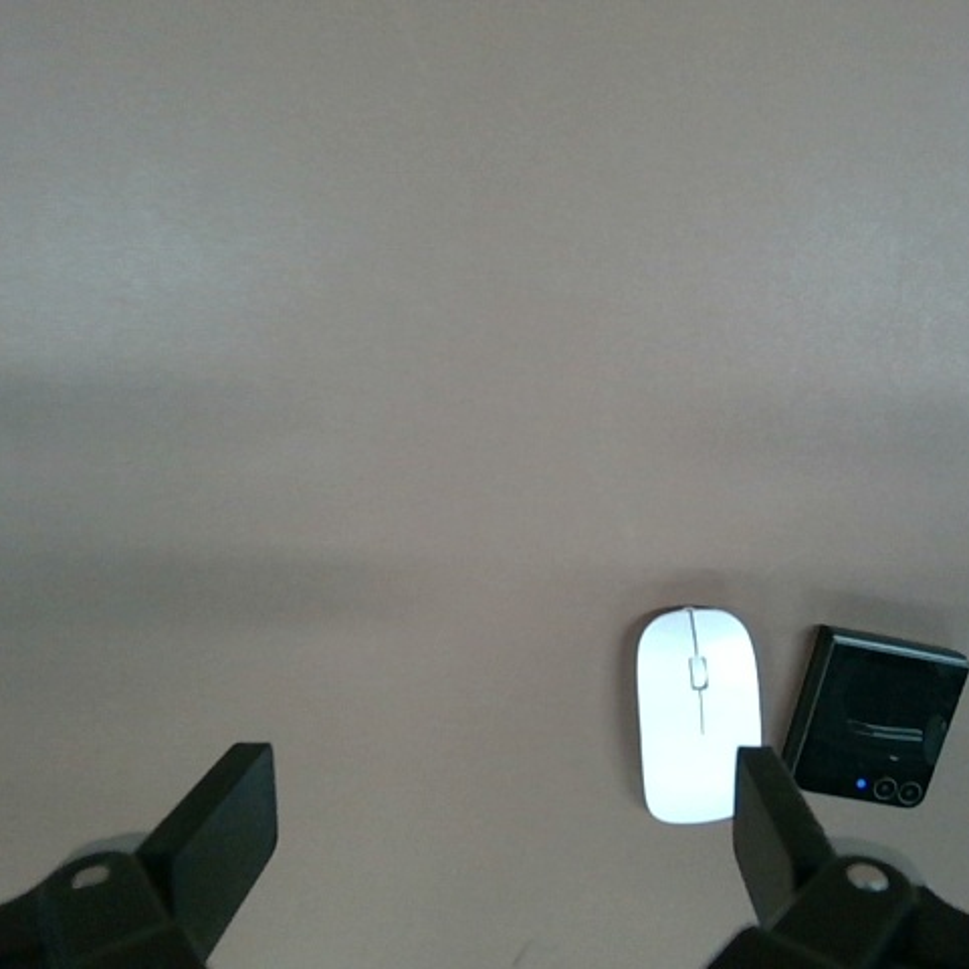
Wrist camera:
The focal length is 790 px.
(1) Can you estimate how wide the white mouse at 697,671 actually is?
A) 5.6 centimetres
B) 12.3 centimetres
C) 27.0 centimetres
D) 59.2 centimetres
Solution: A
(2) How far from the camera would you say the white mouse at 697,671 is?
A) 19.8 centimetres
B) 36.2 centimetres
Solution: B
